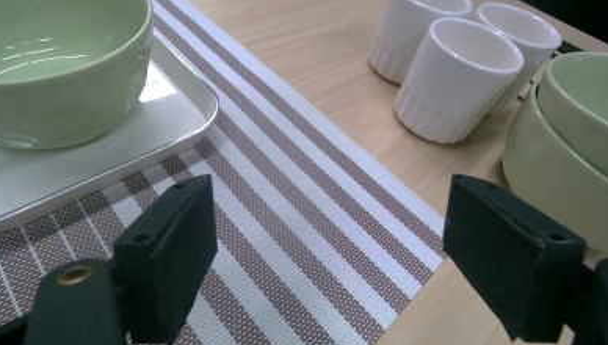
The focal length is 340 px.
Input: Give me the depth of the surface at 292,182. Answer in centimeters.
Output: 20.8 centimeters
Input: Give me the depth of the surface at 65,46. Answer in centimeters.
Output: 21.3 centimeters
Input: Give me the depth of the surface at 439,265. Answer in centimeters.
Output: 19.1 centimeters
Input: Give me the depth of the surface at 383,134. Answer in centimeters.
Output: 25.2 centimeters
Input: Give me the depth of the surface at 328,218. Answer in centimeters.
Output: 19.7 centimeters
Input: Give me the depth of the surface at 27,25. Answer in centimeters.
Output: 20.3 centimeters
